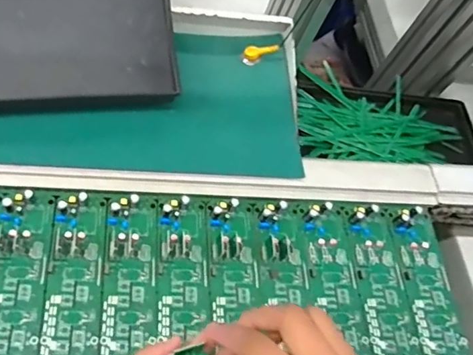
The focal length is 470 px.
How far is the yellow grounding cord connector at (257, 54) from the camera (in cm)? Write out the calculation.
Opposite edges: (243, 51), (279, 50)
Physical size ≈ 4.2 cm
Apparent size = √((279 - 243)² + (51 - 50)²) = 36 px
Distance from the camera = focal length × physical size / apparent size = 470 × 4.2 / 36 = 54.8 cm
